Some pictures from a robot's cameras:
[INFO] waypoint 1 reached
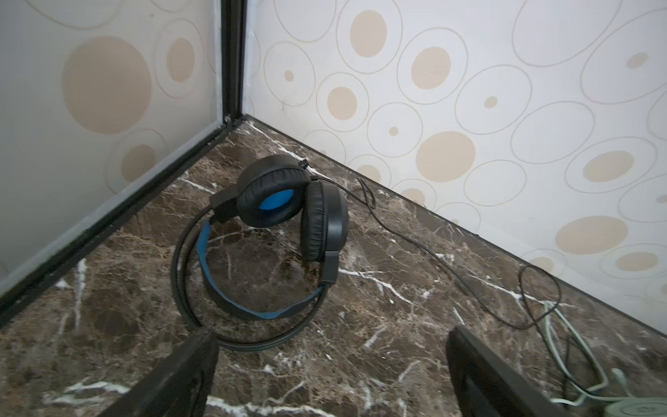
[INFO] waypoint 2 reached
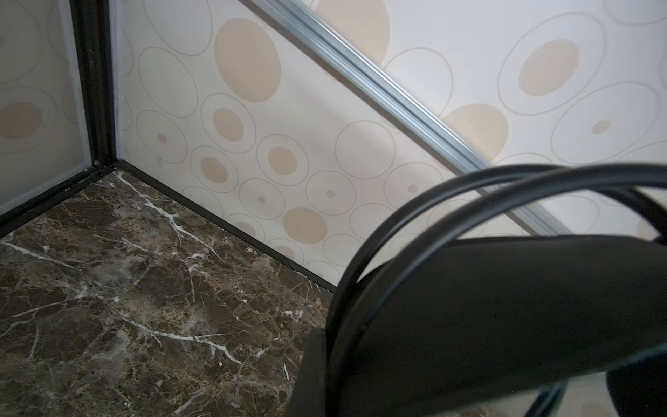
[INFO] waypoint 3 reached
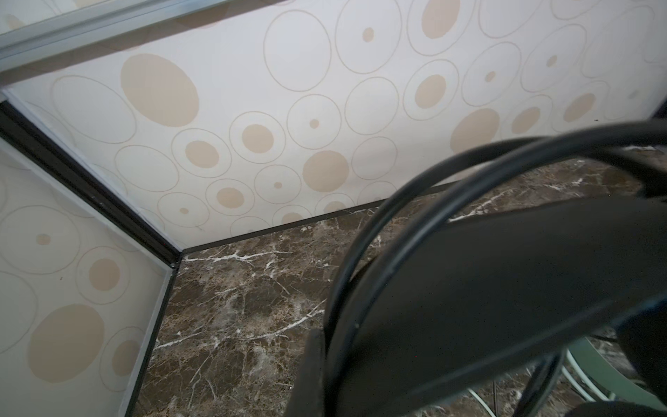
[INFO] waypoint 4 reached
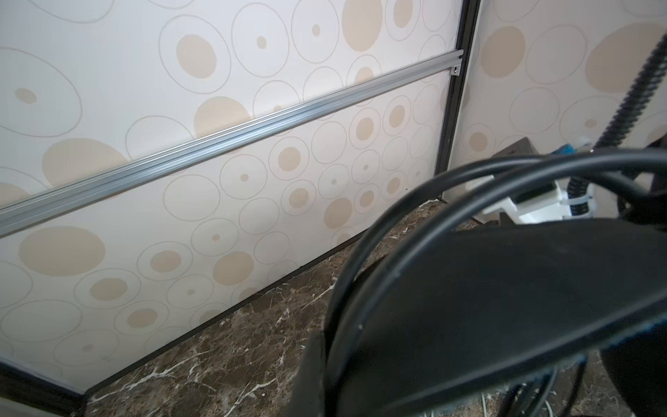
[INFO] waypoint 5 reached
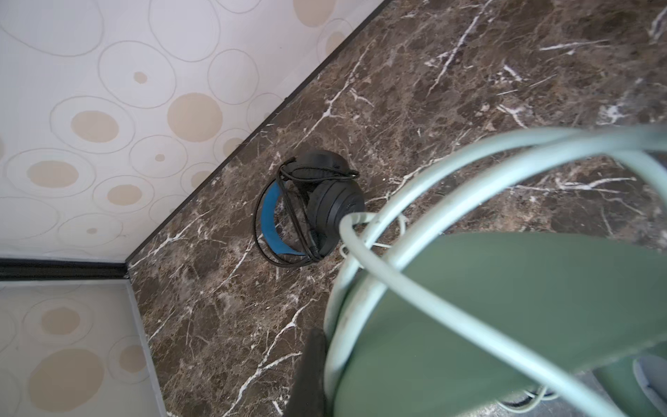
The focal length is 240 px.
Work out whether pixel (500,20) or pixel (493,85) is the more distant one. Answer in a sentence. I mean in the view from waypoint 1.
That's pixel (493,85).
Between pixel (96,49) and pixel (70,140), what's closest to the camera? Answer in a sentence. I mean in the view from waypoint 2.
Pixel (96,49) is the nearer one.
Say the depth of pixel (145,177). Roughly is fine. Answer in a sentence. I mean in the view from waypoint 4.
I'd say 40 cm.
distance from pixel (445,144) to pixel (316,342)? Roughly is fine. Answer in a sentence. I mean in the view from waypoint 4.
They're about 86 cm apart.
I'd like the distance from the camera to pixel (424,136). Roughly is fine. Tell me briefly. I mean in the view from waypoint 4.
Looks like 77 cm.
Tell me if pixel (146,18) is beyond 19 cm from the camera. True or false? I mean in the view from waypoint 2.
True.
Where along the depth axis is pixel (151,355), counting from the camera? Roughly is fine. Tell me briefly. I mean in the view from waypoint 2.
35 cm, roughly.
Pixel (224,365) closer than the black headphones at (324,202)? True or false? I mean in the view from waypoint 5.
False.
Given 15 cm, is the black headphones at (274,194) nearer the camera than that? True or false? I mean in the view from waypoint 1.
False.
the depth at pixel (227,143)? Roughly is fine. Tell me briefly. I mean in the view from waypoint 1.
Maybe 42 cm.
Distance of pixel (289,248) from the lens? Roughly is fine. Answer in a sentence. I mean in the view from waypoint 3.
I'd estimate 53 cm.
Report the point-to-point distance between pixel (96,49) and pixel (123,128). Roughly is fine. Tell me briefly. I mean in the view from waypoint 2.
Just about 15 cm.
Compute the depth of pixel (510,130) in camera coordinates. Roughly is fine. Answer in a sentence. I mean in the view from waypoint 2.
Its depth is about 34 cm.
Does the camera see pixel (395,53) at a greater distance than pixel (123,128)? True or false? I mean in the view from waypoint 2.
False.
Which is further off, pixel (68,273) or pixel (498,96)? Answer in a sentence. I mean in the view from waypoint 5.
My answer is pixel (68,273).
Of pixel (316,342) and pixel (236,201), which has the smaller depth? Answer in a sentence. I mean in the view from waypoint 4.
Pixel (316,342) is closer.
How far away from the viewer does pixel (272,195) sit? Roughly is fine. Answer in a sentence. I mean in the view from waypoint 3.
That's 55 cm.
